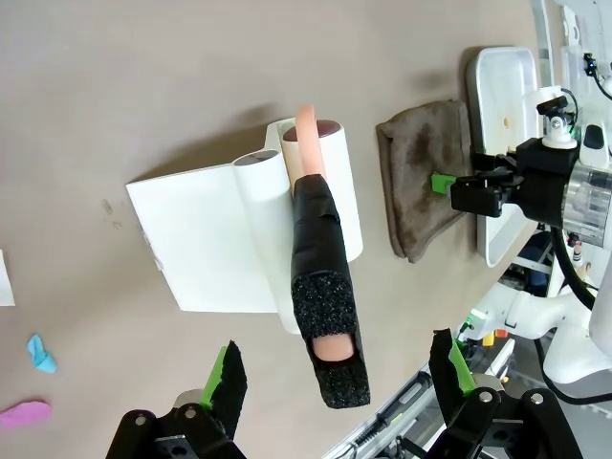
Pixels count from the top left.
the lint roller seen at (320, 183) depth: 173 millimeters
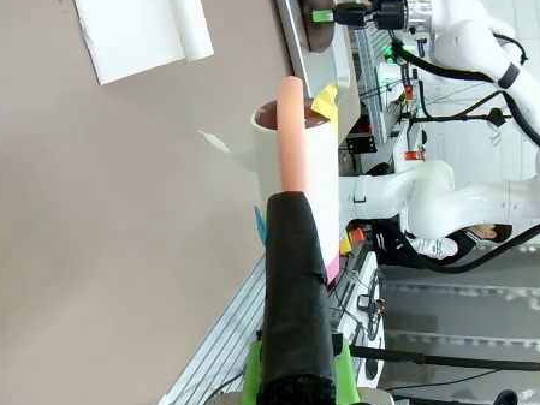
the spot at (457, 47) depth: 731 millimeters
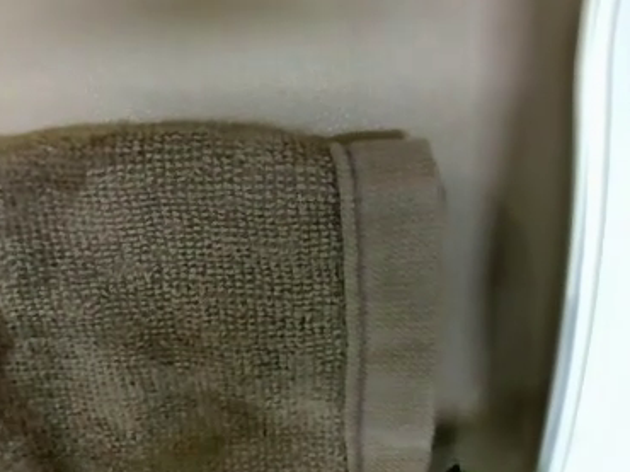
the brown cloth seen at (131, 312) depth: 117 millimeters
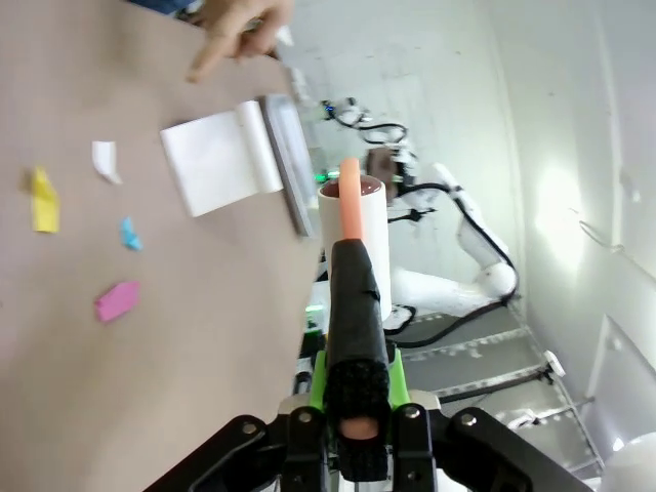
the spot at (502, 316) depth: 4112 millimeters
